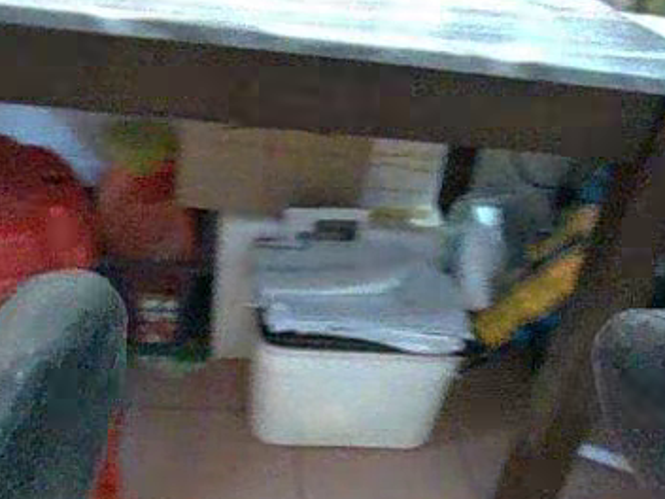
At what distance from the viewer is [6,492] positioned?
2.59 inches

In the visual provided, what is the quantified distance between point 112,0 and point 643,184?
1.772 feet

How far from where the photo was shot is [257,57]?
0.647 meters

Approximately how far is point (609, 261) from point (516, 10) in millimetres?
294

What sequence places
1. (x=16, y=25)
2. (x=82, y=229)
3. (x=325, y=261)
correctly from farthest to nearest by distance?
(x=325, y=261) > (x=82, y=229) > (x=16, y=25)

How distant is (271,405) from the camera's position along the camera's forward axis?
1.149 meters

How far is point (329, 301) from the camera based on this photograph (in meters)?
1.114

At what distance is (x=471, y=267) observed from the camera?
1.253 metres

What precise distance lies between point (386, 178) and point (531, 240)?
27.4 cm

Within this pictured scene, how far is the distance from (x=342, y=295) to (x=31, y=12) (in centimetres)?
63.3

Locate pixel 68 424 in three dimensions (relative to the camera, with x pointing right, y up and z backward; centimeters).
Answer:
(-2.8, -1.8, -8.0)

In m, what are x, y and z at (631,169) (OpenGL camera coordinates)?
(0.312, 0.084, -0.808)

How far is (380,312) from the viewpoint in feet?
3.656

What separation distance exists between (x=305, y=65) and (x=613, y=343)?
580mm

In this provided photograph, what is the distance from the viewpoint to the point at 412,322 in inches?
43.73

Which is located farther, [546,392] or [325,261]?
[325,261]

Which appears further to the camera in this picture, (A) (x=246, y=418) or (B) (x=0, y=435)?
(A) (x=246, y=418)

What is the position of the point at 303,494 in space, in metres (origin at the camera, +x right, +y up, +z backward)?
(-0.043, -0.360, -1.126)

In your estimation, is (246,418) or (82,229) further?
(246,418)

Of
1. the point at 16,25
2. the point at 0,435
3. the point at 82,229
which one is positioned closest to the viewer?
the point at 0,435

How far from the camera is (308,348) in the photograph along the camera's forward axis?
1.084 m

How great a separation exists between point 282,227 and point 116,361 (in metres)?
1.126

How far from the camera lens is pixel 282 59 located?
649mm
